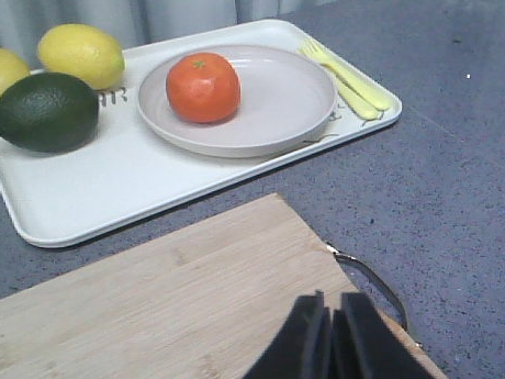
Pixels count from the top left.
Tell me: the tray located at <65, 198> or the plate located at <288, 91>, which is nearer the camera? It looks like the tray is nearer.
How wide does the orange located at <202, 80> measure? Around 2.7 inches, I'd say.
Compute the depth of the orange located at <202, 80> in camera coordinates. 19.7 inches or so.
